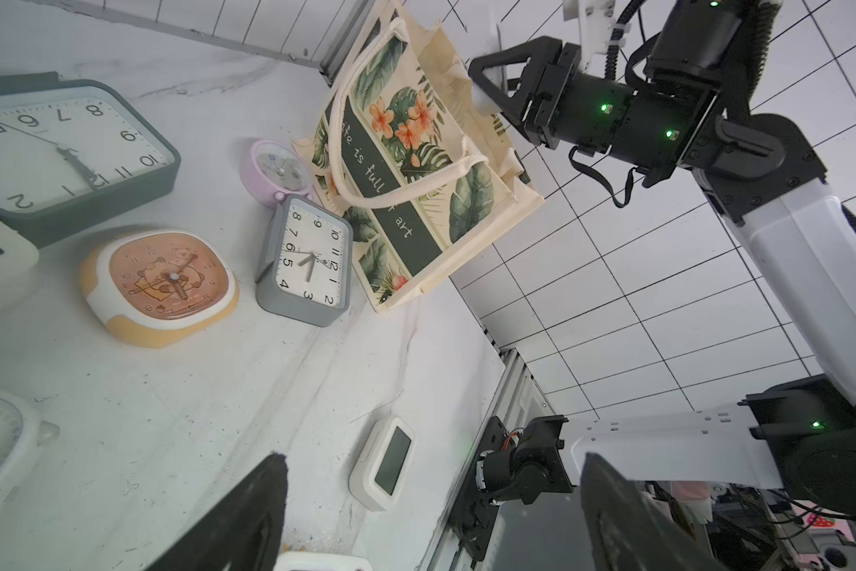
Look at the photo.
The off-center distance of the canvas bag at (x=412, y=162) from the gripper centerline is 1.5 centimetres left.
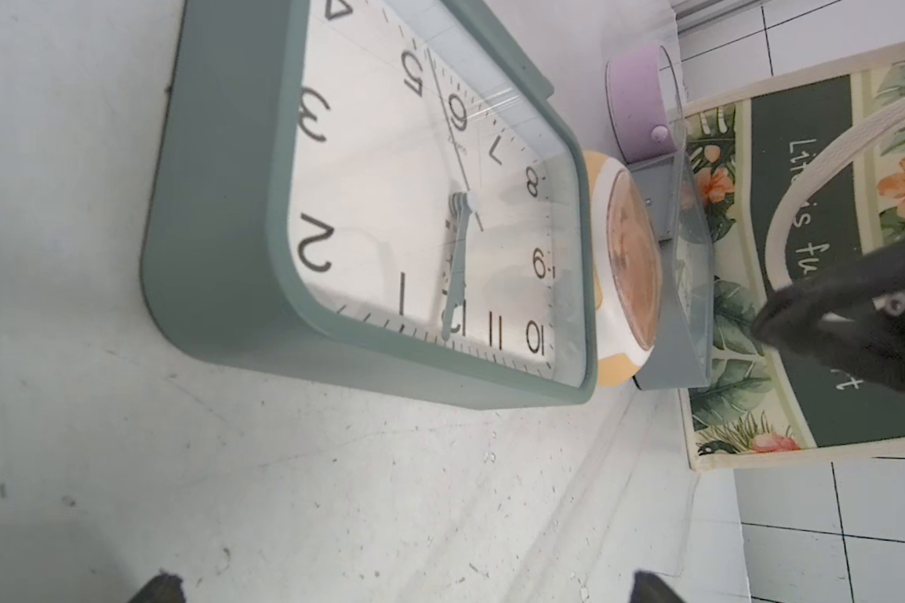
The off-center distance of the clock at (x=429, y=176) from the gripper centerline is 0.9 centimetres right.
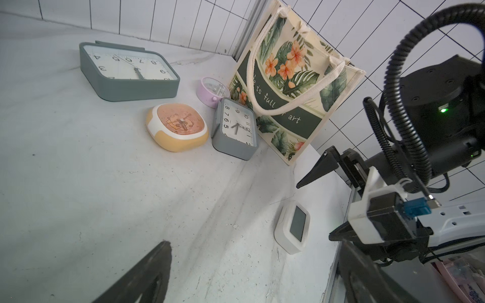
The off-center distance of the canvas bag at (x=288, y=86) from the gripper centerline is 8.7 centimetres right.
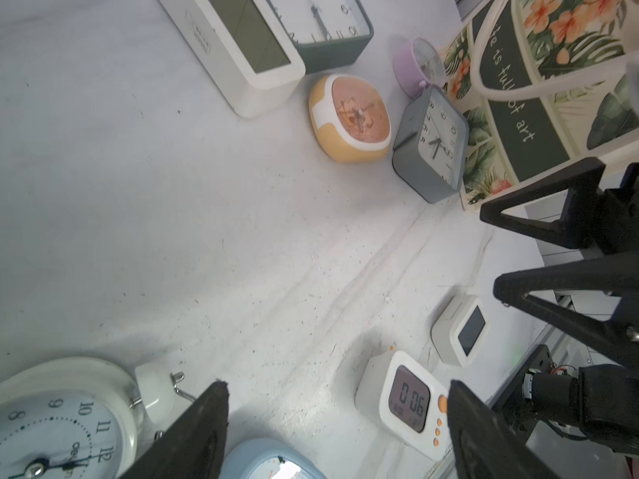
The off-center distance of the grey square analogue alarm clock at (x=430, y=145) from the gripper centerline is 13.5 centimetres right.
